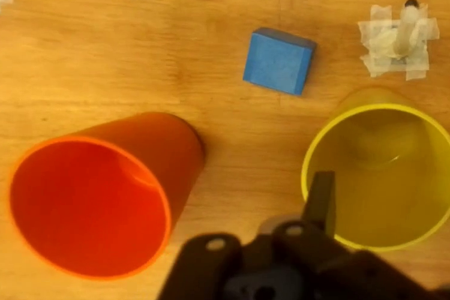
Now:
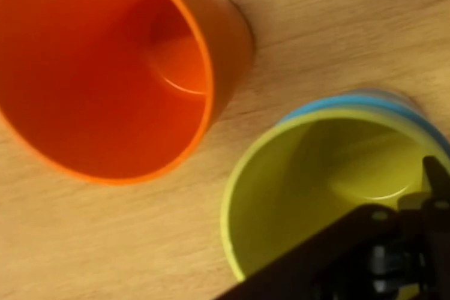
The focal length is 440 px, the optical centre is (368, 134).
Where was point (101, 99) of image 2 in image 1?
[78, 192]
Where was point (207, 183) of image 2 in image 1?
hidden
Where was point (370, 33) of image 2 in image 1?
[290, 180]
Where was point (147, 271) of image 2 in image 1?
[63, 292]
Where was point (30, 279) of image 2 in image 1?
out of view
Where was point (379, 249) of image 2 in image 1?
on the gripper
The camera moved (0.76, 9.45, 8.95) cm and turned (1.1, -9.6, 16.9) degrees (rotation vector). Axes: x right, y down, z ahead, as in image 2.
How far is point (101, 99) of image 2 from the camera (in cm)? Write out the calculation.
Same point in image 1: (78, 192)
Lens distortion: small
Without the rotation = (78, 192) rotated by (-1.1, 9.6, -16.9) degrees = (199, 260)
Disparity in y = 260 - 99 = 161 px
Pixels from centre = 260 - 134 = 126 px
Depth = (focal length * move down - pixels from centre * move ahead) / disparity = (440 * 9.45 - 126 * 8.95) / 161 = (4158 - 1127.7) / 161 = 3030.3 / 161 = 18.8 cm
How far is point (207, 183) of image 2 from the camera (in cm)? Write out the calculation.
Same point in image 1: hidden, so can't triangulate
Estimated depth ≈ 24.8 cm
